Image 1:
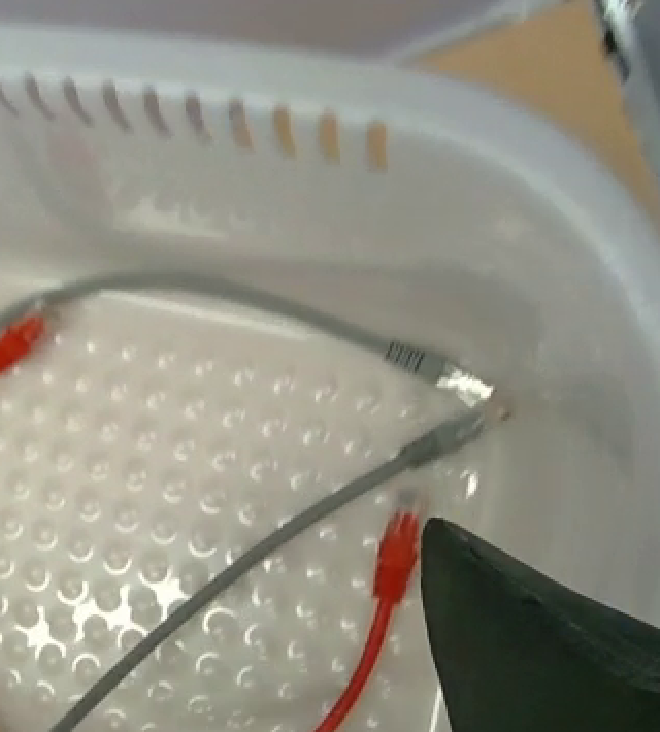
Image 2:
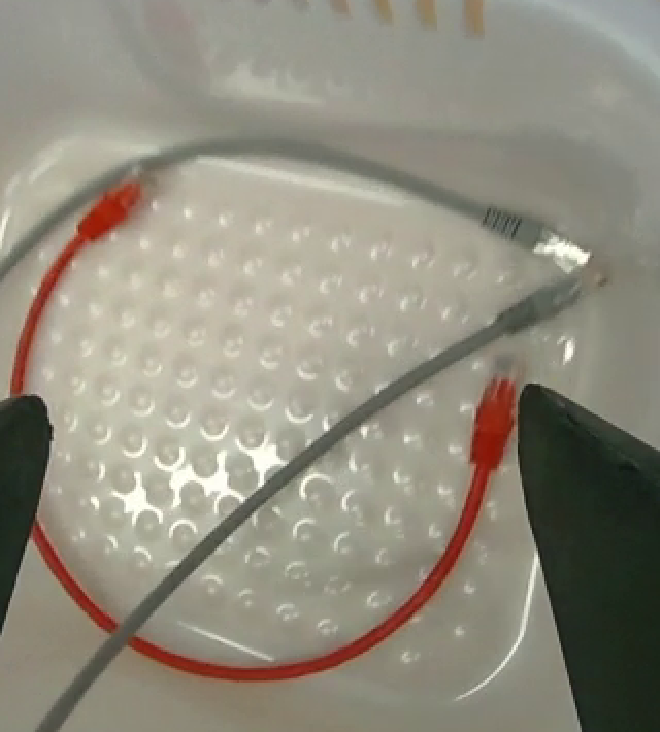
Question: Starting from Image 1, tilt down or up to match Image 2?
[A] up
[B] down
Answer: B

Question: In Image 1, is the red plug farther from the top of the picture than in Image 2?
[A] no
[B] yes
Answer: B

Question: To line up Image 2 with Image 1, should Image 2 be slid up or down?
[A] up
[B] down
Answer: B

